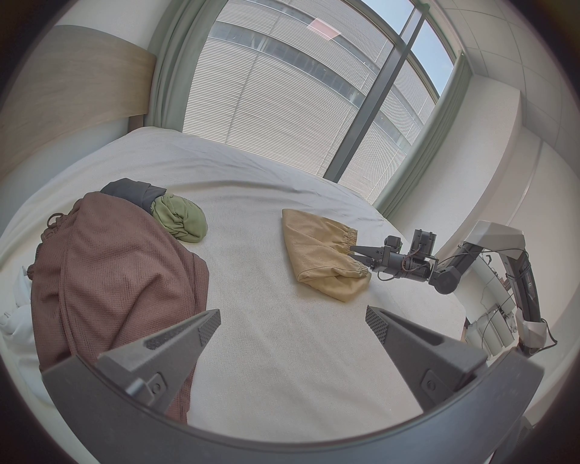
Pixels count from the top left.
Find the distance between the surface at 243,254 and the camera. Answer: around 31.1cm
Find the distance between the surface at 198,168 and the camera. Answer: around 49.8cm
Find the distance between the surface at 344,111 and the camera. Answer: around 113.1cm
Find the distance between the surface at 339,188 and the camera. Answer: around 131.0cm
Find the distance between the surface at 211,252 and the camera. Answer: around 27.9cm
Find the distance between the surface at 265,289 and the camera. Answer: around 27.1cm
